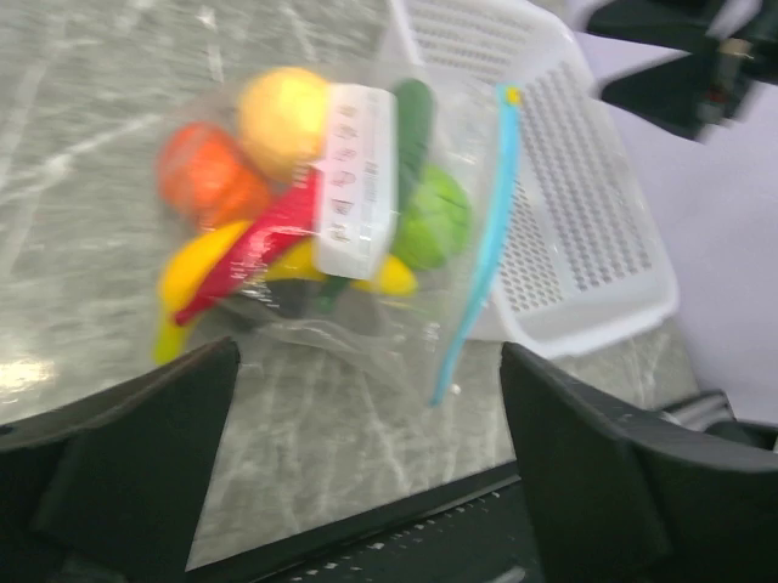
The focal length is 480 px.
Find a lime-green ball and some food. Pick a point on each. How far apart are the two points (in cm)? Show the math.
Lime-green ball: pixel (433, 230), depth ≈ 28.0 cm
Food: pixel (209, 182), depth ≈ 27.2 cm
Gap in the image plane ≈ 13.2 cm
Depth gap = 28.0 − 27.2 = 0.8 cm
Distance = √(gap in the image plane² + depth gap²) = √(13.2² + 0.8²) = 13.2 cm
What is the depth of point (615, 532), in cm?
7.6
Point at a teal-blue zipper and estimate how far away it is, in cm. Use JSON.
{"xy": [495, 230], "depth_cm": 28.6}
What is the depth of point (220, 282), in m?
0.238
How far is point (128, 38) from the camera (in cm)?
35.8
